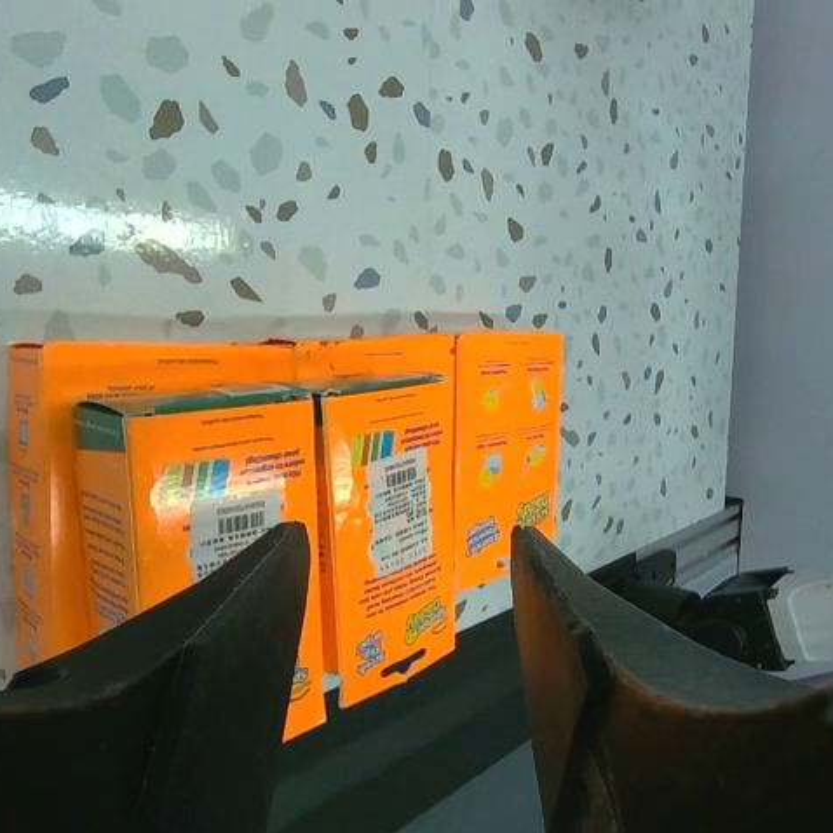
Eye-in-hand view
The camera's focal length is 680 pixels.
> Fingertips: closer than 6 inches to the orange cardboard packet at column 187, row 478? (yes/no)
Yes.
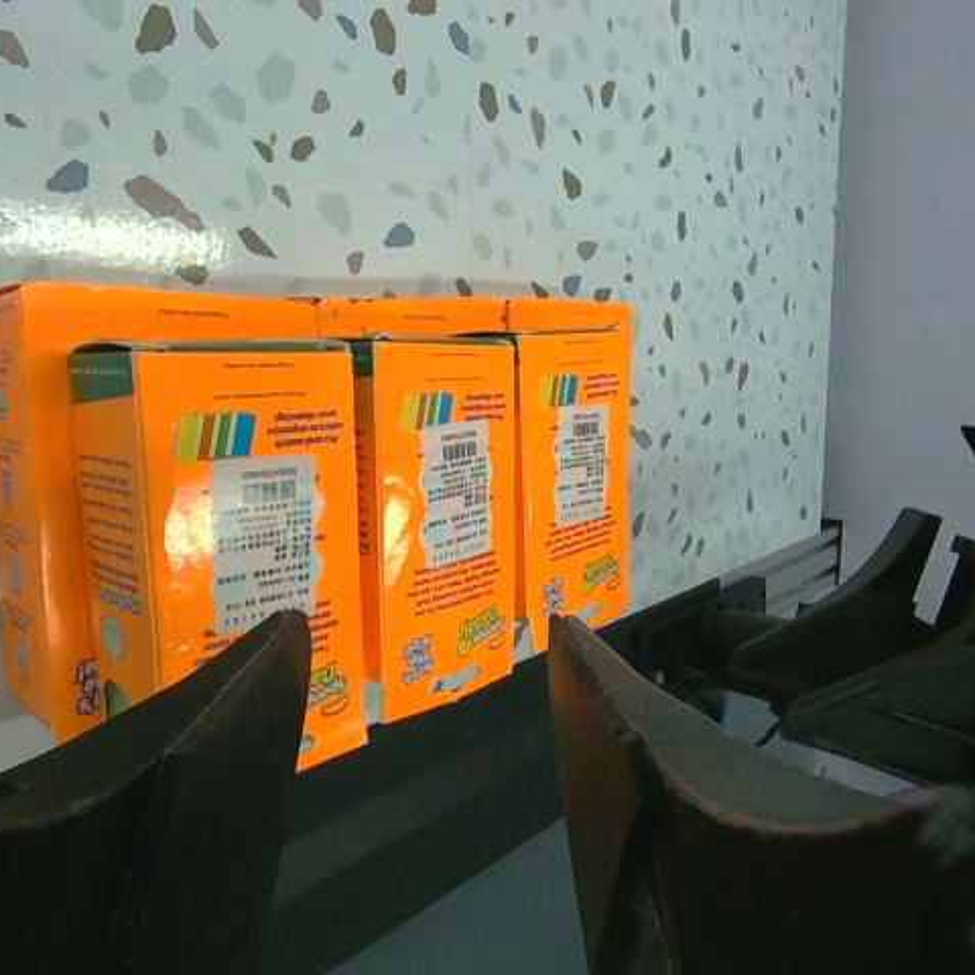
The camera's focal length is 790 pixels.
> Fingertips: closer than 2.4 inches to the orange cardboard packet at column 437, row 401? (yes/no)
No.
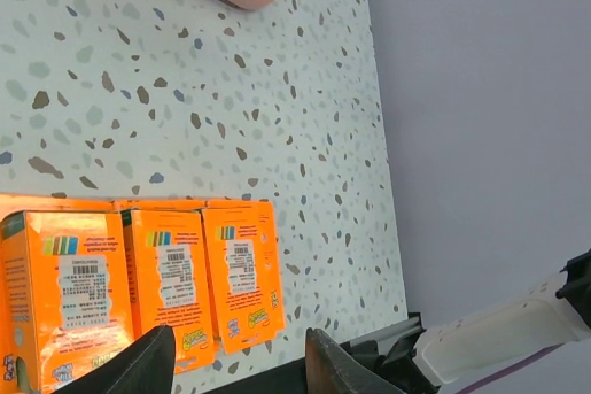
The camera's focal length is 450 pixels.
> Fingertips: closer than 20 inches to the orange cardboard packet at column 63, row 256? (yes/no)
Yes.
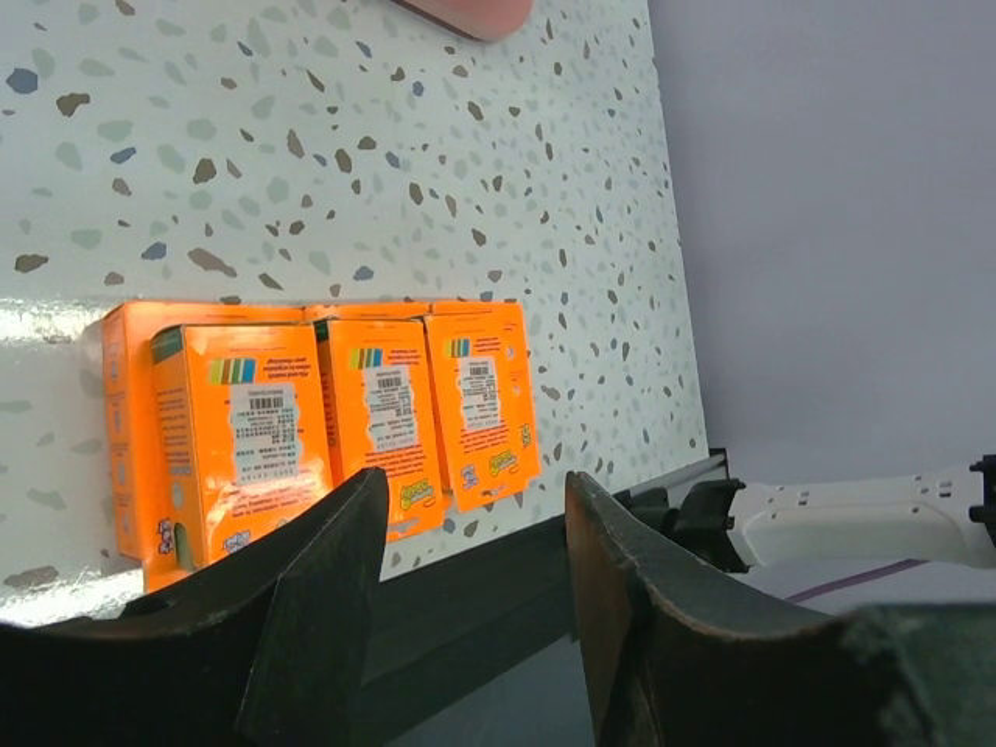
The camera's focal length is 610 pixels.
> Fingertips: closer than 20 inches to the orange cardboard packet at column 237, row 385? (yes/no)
Yes.
